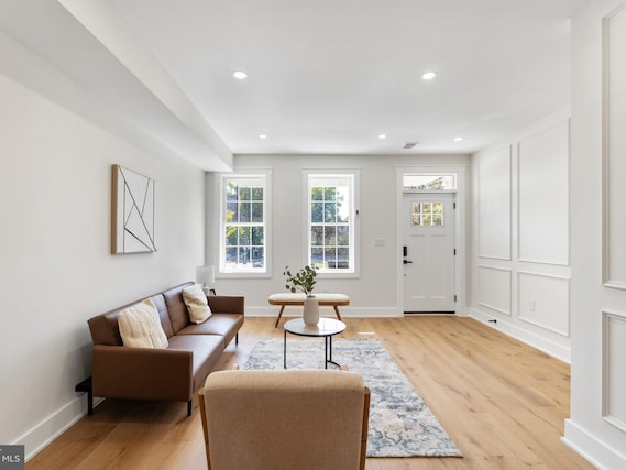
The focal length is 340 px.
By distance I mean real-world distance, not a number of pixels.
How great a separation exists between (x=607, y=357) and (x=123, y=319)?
2987 mm

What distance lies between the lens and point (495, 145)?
4.92 m

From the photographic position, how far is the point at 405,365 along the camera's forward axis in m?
3.40

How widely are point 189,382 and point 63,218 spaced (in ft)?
4.52

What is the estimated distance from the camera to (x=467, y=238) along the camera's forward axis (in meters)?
5.58

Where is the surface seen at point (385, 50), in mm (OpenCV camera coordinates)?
(515, -1322, 2431)

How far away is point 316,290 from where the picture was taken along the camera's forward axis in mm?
5451

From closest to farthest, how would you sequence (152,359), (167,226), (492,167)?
(152,359) → (167,226) → (492,167)

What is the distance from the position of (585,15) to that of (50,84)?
10.6ft

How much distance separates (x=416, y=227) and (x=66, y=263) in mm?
4826

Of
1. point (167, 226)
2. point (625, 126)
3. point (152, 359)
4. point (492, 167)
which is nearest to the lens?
point (625, 126)

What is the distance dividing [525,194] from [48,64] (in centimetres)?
484

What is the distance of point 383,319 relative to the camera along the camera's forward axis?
5.32 m

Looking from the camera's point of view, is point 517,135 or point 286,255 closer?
point 517,135

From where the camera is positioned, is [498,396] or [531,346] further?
[531,346]

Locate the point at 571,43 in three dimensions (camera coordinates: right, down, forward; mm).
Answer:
(1616, -1200, 2175)

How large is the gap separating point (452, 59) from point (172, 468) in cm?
330

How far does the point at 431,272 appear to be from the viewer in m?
5.64

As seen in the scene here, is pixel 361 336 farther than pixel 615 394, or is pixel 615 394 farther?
pixel 361 336

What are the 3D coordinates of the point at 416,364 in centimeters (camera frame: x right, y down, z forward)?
(104, 131, 343)

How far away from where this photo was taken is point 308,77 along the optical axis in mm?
2821

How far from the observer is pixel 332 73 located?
2755 mm

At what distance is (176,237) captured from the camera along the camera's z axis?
419 cm
